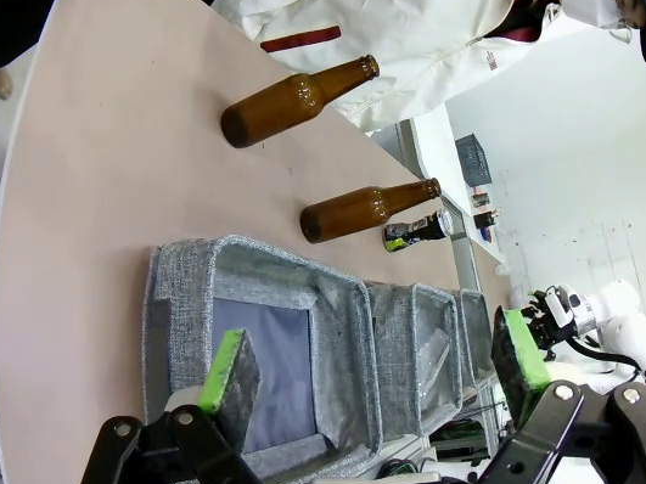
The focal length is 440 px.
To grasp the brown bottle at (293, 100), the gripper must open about two inches.
